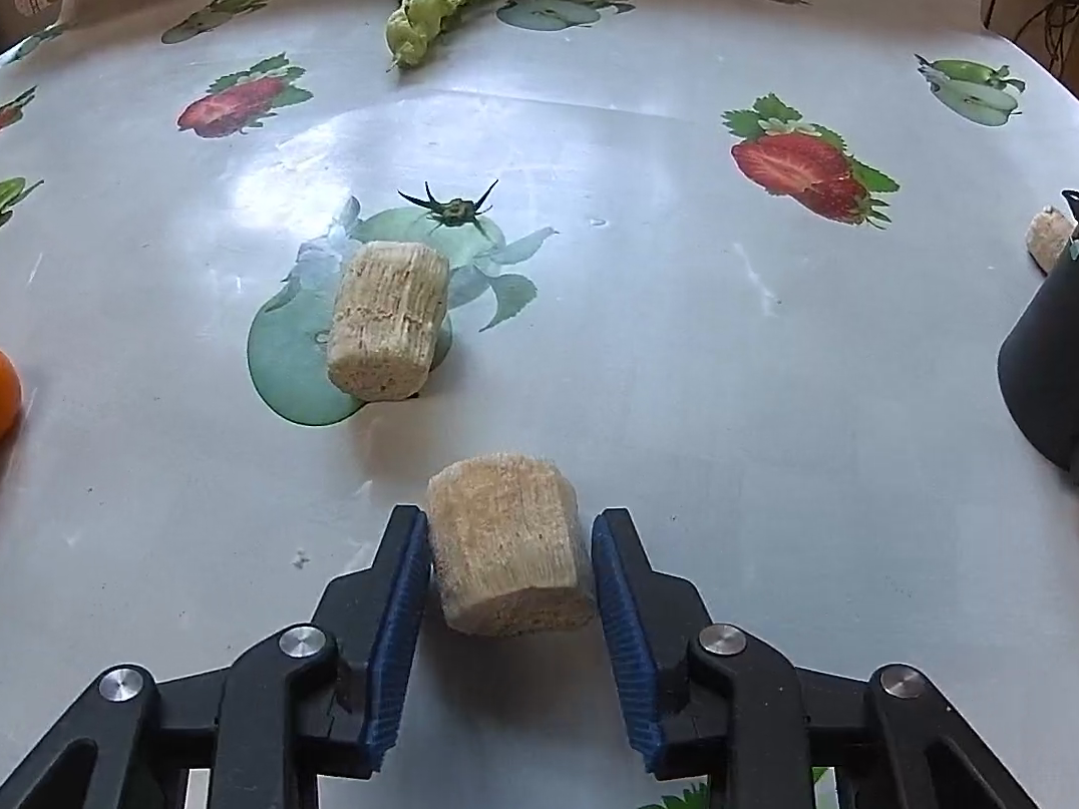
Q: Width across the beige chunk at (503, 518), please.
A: 2.8 centimetres
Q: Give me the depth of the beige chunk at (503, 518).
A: 11.1 centimetres
